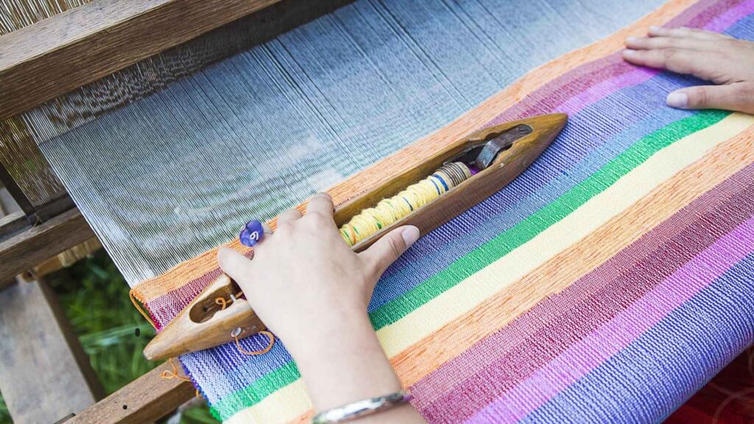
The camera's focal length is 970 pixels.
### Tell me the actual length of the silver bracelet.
Roughly 6 cm.

